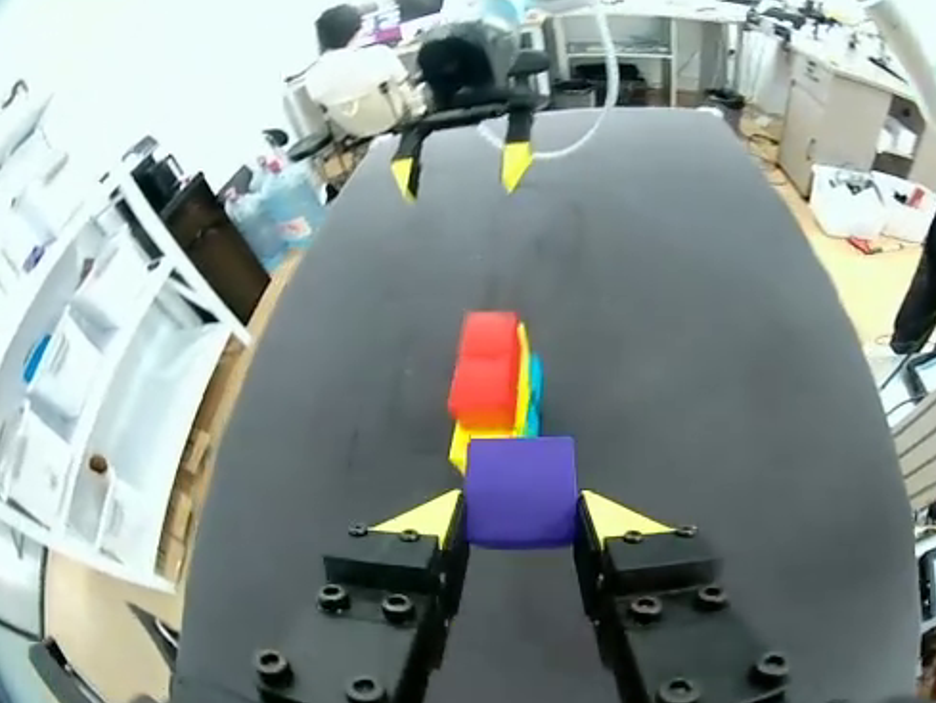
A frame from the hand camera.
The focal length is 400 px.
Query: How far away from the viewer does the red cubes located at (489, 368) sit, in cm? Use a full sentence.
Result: Measured from the camera, the red cubes located at (489, 368) is 21 centimetres away.
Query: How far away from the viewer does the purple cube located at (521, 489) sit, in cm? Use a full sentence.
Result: Measured from the camera, the purple cube located at (521, 489) is 11 centimetres away.
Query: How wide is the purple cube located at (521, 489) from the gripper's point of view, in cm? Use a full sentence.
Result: Side to side, the width of the purple cube located at (521, 489) is about 3 centimetres.
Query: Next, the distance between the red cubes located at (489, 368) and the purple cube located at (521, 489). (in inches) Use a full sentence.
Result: The distance separating the red cubes located at (489, 368) and the purple cube located at (521, 489) is roughly 4 inches.
